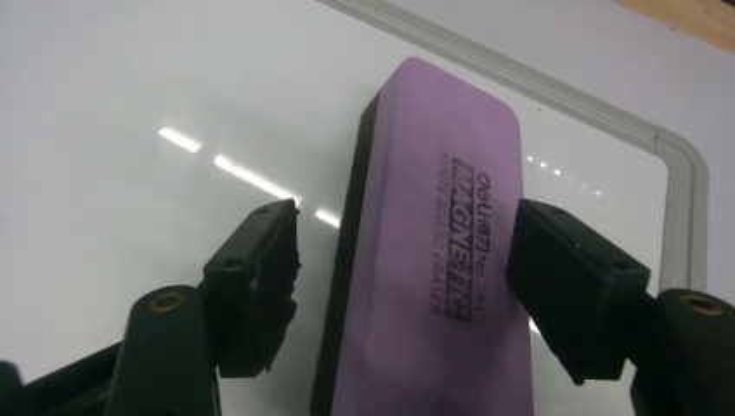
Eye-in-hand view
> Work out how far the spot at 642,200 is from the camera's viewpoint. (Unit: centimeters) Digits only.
16.3
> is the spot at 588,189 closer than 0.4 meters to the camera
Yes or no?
yes
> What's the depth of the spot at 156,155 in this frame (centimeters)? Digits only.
13.7
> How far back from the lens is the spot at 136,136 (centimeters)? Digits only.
13.8
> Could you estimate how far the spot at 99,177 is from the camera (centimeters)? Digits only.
13.0
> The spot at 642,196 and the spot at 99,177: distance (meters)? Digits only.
0.216
